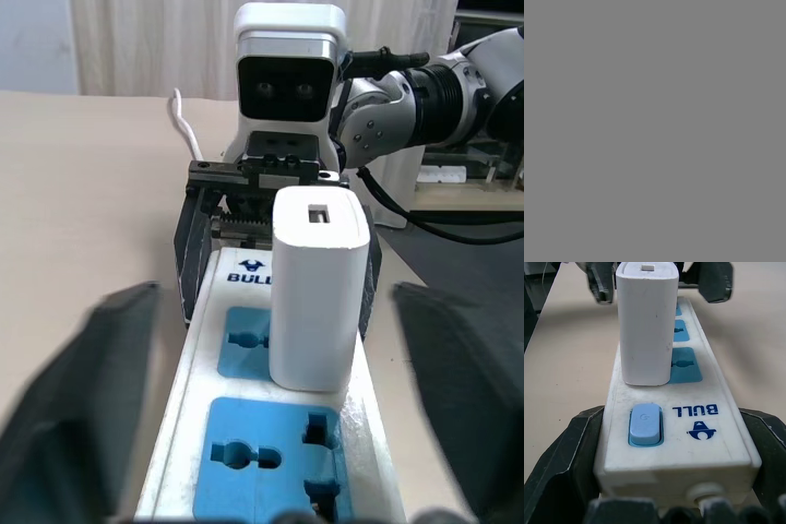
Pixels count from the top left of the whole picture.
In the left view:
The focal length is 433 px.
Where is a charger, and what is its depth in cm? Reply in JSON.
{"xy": [318, 288], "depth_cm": 10.4}
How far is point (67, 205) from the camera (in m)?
0.30
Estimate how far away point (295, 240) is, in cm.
10.1
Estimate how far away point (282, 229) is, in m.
0.11
